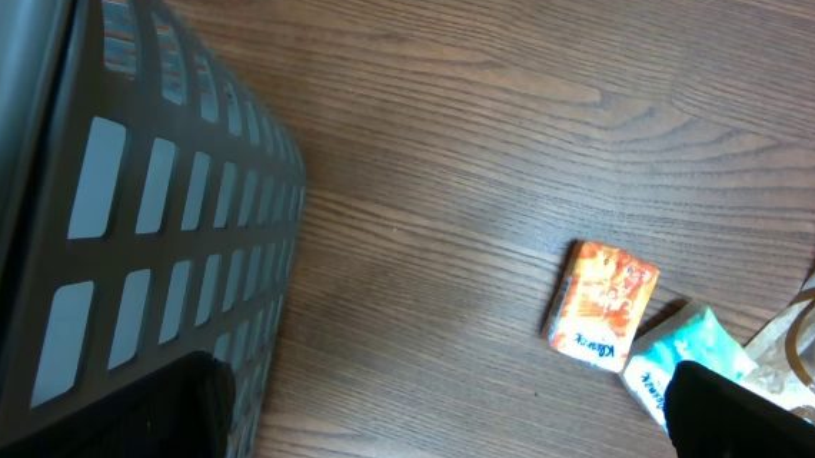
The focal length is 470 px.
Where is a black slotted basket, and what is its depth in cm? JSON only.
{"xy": [146, 198], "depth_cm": 12.2}
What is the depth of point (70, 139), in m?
0.090
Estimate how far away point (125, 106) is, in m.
0.106
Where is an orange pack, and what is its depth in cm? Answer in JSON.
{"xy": [609, 279], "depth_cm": 30.5}
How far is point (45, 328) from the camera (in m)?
0.092
